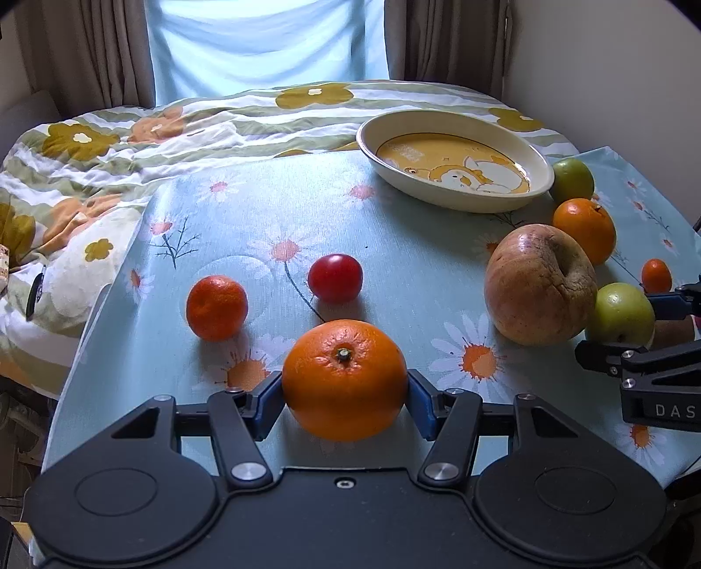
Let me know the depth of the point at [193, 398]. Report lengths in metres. 0.167
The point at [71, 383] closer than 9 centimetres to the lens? No.
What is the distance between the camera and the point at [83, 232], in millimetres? 540
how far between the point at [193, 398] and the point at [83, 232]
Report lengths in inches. 25.8
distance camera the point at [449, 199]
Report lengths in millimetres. 236
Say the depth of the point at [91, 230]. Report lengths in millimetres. 546
